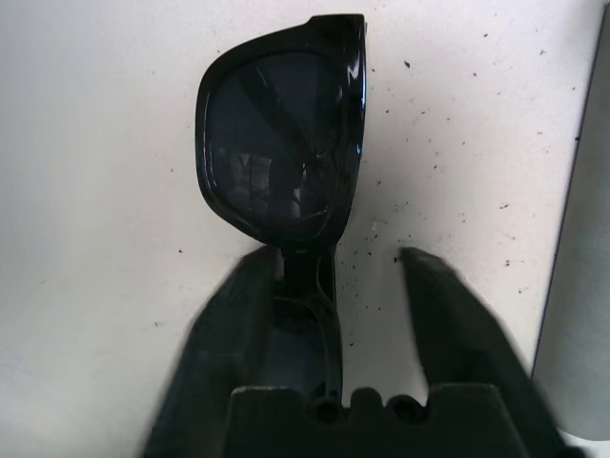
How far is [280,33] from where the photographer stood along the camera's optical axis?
10.6cm

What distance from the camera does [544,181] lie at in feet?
0.43

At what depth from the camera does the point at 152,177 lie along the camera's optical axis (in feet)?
0.40

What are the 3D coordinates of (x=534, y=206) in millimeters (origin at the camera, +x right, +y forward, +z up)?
(85, 135, 8)

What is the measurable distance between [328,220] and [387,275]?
37 millimetres

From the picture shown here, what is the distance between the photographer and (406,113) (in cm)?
12.1

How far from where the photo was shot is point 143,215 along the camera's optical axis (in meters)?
0.13

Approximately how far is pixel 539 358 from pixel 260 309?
12.7 cm

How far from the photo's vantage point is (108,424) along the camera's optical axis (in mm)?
157

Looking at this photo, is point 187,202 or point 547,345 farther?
point 547,345

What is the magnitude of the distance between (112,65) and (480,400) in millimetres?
124

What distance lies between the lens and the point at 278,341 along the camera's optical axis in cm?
13.5

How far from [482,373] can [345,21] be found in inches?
3.79

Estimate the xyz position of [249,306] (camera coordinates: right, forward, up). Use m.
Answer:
(-0.013, 0.094, -0.019)

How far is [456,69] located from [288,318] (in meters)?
0.10

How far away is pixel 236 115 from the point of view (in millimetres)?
112

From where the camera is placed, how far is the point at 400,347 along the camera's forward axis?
0.15 metres

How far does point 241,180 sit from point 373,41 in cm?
5.8

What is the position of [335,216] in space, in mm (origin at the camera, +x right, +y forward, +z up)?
(11, 120, 4)

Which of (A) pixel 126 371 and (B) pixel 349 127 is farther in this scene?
(A) pixel 126 371
